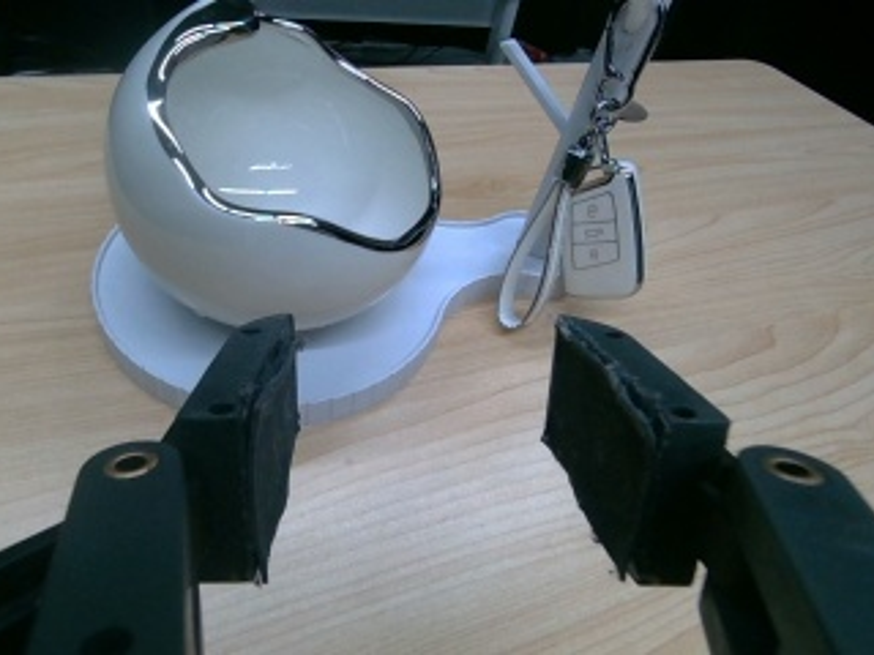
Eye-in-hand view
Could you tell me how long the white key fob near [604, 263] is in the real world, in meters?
My estimate is 0.062 m.
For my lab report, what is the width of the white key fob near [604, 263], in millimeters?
Around 33 mm across.
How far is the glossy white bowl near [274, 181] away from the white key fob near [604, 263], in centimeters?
approx 16.4 cm
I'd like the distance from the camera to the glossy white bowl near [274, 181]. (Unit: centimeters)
Roughly 28.5 cm from the viewpoint.
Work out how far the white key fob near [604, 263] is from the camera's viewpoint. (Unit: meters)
I'd estimate 0.286 m.
